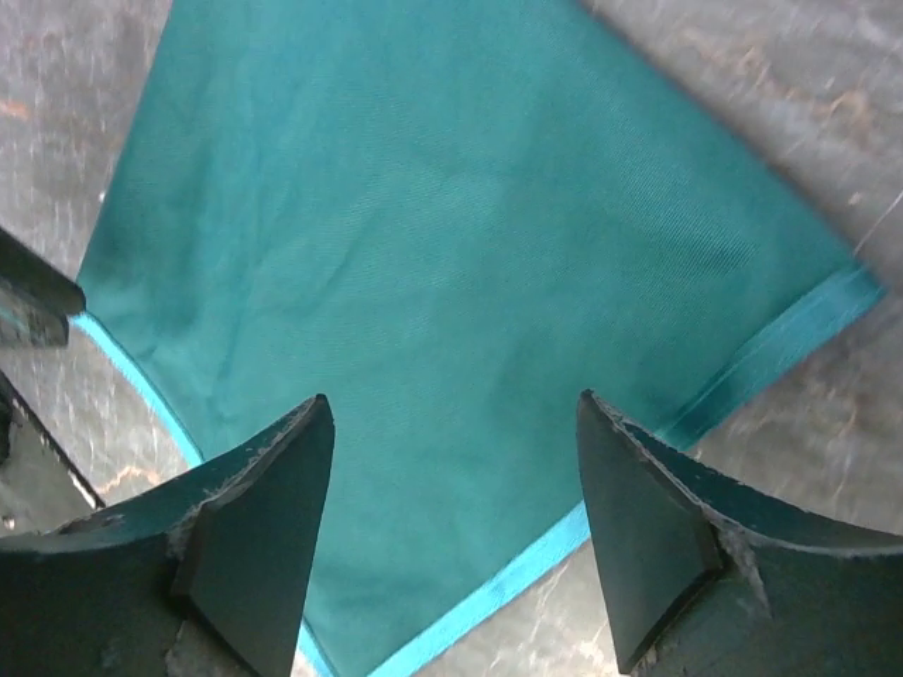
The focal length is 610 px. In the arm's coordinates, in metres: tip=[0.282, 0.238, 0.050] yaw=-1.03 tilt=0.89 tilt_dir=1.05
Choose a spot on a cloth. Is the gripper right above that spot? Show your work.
Cloth: pixel (439, 226)
Spot straight below the gripper: (524, 379)
Offset right in the image ≈ -0.030 m
Offset up in the image ≈ 0.046 m
Image right, in the arm's axes = (cos(yaw), sin(yaw)) = (cos(-1.03), sin(-1.03)) = (0.515, -0.857)
Image up, in the arm's axes = (-sin(yaw), cos(yaw)) = (0.857, 0.515)
Move = offset right × image right + offset up × image up = -0.030 × (0.515, -0.857) + 0.046 × (0.857, 0.515) = (0.024, 0.049) m
Goal = tip + move = (0.282, 0.238) + (0.024, 0.049) = (0.306, 0.287) m
Length of the move = √(0.024² + 0.049²) = 0.055 m
Lined up (within 0.02 m)? 0.055 ≥ 0.02, so no
